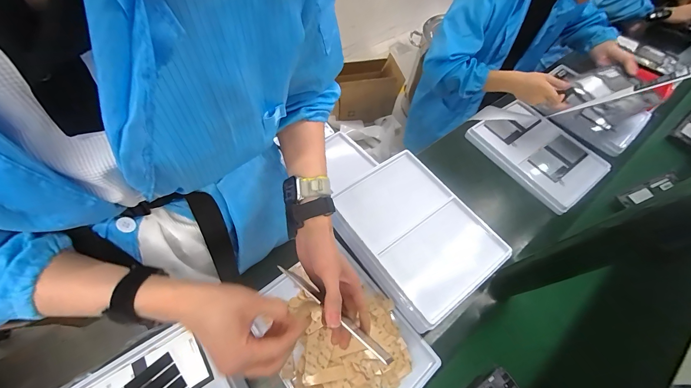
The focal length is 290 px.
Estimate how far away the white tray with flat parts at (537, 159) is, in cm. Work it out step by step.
Opposite edges: (480, 121), (578, 201)
True span: about 35.5 cm
Span in the image = sqrt((578 - 480)^2 + (201 - 121)^2) = 127 px
Distance = focal length * true span / span in the image = 290 * 35.5 / 127 = 81.1 cm
